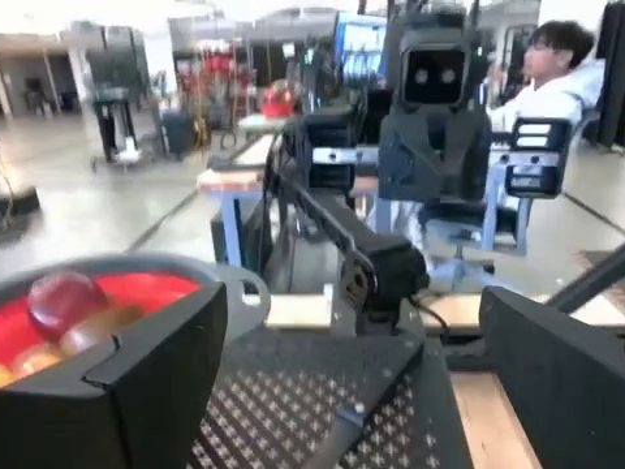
Only counting the approach direction, the dark red apple is forward of the fingertip plane by 0.141 meters.
To line the gripper up with the dark red apple, it needs to move 0.173 meters to the left.
